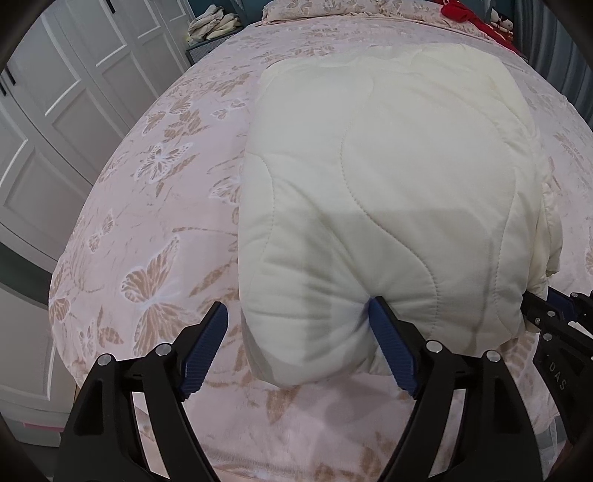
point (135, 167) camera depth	13.0 inches
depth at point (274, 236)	4.3 inches
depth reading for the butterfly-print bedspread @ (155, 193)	10.9 inches
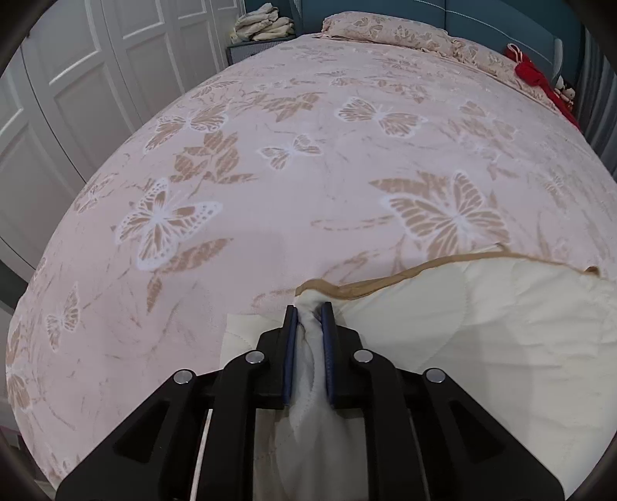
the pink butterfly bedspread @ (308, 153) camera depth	9.2 inches
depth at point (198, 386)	2.4 inches
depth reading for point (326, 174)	8.5 inches
